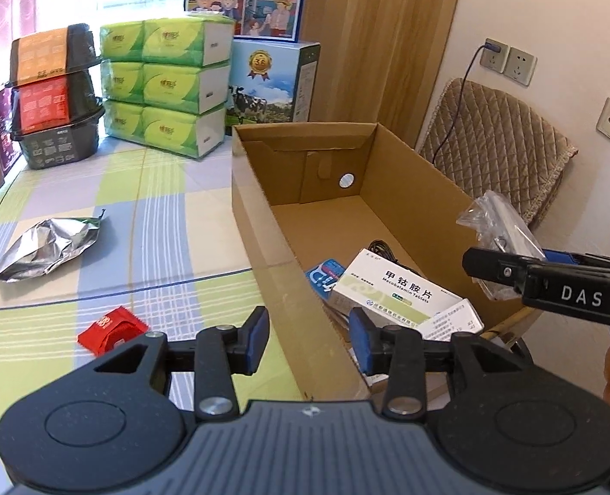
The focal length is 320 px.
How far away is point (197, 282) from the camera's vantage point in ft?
1.144

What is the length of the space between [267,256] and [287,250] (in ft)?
0.216

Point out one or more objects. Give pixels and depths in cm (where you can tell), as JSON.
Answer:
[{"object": "clear plastic case", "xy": [499, 228]}, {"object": "red sachet", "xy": [112, 330], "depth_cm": 25.8}, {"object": "crumpled foil bag", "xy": [47, 250], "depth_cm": 29.9}, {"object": "cardboard box", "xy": [265, 237]}, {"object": "white medicine carton", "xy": [386, 293], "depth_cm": 29.6}, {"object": "table", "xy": [162, 228], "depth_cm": 40.0}]

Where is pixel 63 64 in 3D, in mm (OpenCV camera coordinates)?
(-401, -296, 354)

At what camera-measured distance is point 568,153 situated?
50.3 centimetres

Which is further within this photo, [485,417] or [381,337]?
[381,337]

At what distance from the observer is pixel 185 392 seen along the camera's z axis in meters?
0.252

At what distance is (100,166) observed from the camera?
1.587ft

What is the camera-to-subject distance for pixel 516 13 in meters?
0.526

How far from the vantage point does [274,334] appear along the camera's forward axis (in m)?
0.314

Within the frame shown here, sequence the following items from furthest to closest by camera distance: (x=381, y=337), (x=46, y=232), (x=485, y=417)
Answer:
(x=46, y=232) > (x=381, y=337) > (x=485, y=417)

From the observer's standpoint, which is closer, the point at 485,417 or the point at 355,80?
the point at 485,417

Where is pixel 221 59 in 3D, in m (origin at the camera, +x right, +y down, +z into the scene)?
(-0.141, -0.314, 0.463)

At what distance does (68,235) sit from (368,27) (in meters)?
0.768

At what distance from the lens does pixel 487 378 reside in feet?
0.215

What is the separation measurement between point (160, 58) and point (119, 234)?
297 mm

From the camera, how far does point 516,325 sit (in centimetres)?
20.1

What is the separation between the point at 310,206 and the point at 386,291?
219mm
